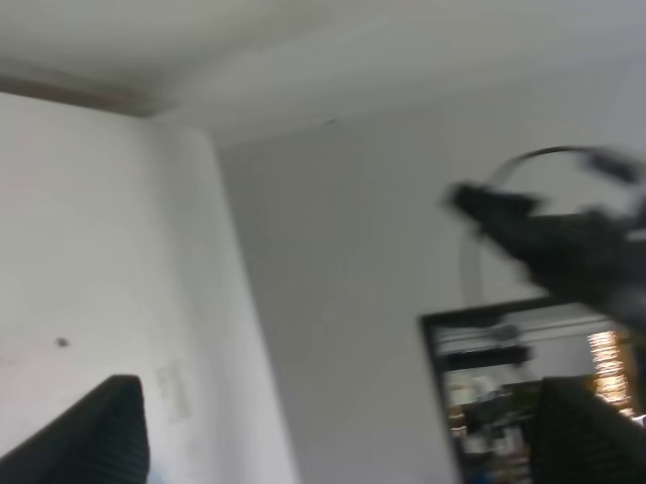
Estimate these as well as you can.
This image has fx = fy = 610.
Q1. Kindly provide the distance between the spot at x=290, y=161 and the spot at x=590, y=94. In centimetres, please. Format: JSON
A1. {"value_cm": 63}

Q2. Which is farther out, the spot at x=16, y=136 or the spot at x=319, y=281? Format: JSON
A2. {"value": "spot at x=319, y=281"}

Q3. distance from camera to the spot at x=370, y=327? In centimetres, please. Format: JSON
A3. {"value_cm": 132}

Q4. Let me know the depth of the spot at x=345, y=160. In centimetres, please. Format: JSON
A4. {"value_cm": 134}

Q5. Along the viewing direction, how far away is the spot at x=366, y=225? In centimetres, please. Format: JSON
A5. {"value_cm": 133}

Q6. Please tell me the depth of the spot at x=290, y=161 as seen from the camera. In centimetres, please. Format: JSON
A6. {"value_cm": 137}

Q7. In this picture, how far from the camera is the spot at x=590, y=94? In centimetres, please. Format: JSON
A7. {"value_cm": 121}

